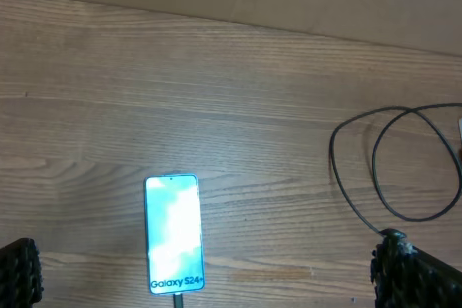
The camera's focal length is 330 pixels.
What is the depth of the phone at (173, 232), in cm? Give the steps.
Real size ≈ 16.0 cm
Edges: (169, 175), (178, 292)
Apparent size = √((178 − 169)² + (292 − 175)²) = 117 px
Depth = focal length × real size ÷ apparent size = 330 × 16.0 ÷ 117 = 45.1 cm
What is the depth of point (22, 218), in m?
0.432
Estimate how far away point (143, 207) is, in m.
0.461
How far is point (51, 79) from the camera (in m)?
0.480
